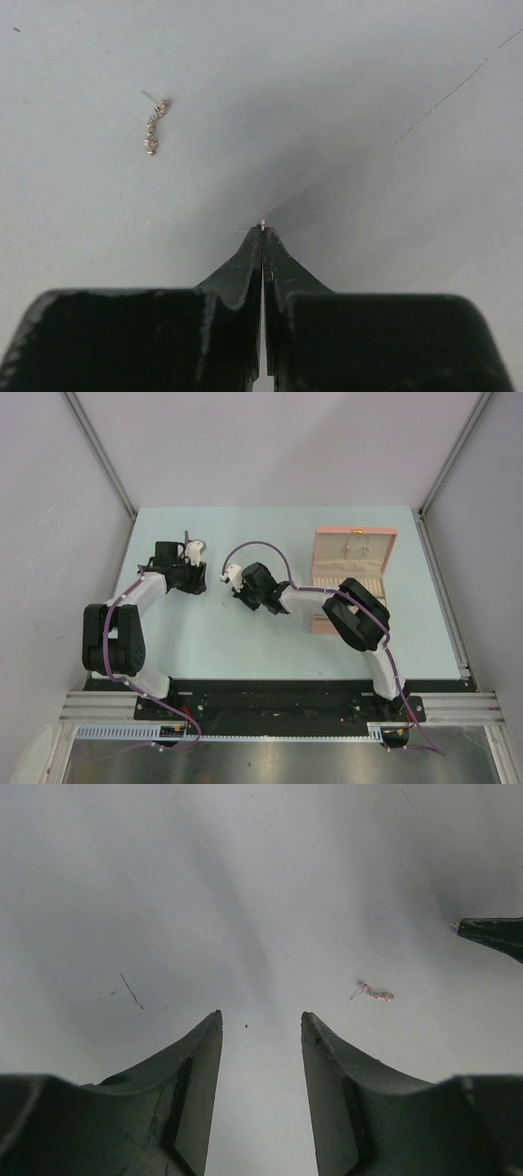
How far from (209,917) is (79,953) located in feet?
0.264

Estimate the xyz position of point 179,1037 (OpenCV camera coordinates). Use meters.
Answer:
(-0.055, 0.035, 0.205)

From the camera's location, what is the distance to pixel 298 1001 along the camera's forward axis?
0.685 feet

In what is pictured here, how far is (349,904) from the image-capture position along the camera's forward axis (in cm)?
20.1

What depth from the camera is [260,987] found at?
0.205 metres

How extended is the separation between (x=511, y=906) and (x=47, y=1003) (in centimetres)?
30.5

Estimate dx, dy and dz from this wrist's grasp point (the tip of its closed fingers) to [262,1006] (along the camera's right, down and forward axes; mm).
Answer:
(0, -2, 58)

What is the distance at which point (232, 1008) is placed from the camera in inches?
8.08

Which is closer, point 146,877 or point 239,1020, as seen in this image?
point 146,877

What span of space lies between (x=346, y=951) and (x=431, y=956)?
5.9 centimetres

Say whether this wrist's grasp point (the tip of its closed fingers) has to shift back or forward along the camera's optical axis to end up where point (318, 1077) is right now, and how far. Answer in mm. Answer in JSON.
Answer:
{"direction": "back", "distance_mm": 43}

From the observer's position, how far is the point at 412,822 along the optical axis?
0.641 ft

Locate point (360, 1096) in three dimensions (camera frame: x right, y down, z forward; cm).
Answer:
(1.8, 2.2, 6.1)

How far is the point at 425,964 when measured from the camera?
8.38 inches

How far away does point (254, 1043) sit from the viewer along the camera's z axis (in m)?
0.211

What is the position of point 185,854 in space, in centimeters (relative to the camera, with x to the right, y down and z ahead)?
(-4.6, -7.5, 18.6)

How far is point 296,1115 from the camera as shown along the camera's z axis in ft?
0.734

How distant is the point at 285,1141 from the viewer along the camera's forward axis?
22.7cm

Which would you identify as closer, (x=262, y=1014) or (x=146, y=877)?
(x=146, y=877)

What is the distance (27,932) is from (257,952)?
13.5cm

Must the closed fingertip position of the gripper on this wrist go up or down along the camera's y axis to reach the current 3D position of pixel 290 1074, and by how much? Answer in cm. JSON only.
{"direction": "down", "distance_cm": 4.6}

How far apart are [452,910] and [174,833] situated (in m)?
0.182

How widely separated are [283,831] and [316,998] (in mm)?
105

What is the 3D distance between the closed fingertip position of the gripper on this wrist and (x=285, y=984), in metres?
0.061

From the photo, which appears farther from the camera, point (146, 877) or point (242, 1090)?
point (242, 1090)
